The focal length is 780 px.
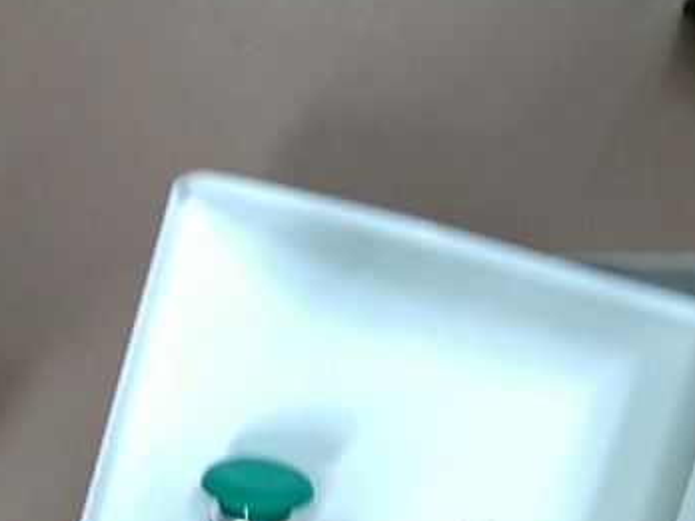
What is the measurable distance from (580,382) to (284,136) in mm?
167

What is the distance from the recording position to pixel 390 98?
14.34 inches

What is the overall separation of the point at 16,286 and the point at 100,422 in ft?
0.246

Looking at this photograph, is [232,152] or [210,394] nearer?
[210,394]

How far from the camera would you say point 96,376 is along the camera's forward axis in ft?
1.165

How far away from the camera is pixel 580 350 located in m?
0.300

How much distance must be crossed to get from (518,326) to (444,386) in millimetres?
35

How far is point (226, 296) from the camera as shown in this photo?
11.07 inches

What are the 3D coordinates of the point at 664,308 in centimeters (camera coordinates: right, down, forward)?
(11.9, 1.8, 30.1)

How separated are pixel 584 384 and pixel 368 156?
0.140m

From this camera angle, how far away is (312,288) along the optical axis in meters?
0.286

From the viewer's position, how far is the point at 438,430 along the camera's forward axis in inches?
11.63

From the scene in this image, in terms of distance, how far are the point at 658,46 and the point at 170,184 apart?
0.782 ft

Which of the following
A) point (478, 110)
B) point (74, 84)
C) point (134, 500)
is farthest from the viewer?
point (478, 110)

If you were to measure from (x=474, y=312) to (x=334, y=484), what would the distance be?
0.272 ft

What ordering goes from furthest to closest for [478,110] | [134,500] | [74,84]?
[478,110], [74,84], [134,500]

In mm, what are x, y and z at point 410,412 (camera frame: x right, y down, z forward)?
(23, 57, 294)

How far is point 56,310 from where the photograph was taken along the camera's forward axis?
13.82 inches

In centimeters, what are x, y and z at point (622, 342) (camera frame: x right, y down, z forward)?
(10.2, 3.1, 29.8)

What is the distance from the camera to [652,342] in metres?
0.300

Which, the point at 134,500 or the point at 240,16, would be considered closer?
the point at 134,500

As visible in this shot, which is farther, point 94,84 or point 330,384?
point 94,84

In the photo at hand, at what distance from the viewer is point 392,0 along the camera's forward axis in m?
0.362
